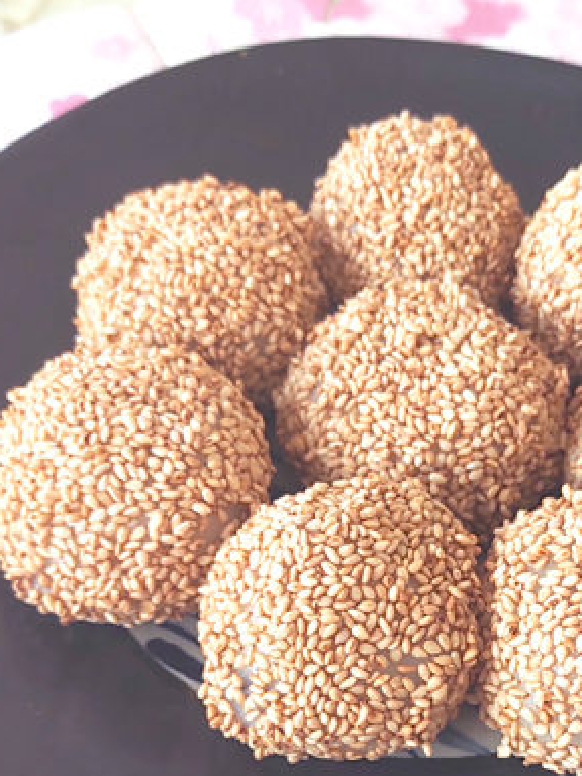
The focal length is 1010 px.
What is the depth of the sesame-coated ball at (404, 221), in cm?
24.6
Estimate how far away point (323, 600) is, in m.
0.153
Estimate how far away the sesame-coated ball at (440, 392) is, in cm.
20.7
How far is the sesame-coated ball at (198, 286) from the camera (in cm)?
22.4
